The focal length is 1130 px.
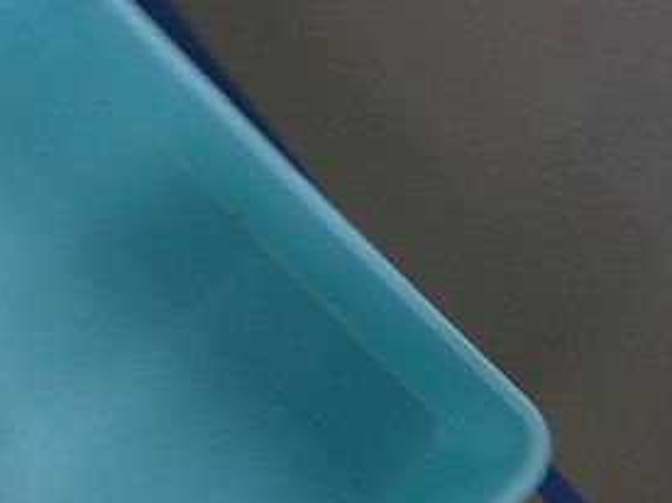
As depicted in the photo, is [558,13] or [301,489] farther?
[558,13]

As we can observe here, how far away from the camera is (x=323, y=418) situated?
365 millimetres

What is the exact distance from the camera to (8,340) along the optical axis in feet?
1.20

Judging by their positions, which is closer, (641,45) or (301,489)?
(301,489)

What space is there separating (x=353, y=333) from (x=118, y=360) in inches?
3.03

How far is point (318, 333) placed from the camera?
0.37 meters

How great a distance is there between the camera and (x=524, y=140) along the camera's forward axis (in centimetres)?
38.1

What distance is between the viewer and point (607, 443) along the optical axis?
14.65 inches

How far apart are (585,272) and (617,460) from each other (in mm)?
63

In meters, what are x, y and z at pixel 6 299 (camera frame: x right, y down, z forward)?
(-0.108, 0.016, 0.367)

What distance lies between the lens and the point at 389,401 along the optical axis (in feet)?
1.20

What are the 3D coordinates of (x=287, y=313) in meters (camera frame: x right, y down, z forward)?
(-0.016, 0.021, 0.369)

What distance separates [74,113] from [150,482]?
4.88 inches

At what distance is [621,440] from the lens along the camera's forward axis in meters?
0.37

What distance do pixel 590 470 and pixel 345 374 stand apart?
86 millimetres

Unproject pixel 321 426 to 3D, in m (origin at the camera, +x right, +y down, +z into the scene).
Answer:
(-0.005, 0.057, 0.365)

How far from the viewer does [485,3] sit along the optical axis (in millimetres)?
386

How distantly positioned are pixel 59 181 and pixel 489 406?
0.17 metres

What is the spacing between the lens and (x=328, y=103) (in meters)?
0.38

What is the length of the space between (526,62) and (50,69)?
16.0 centimetres
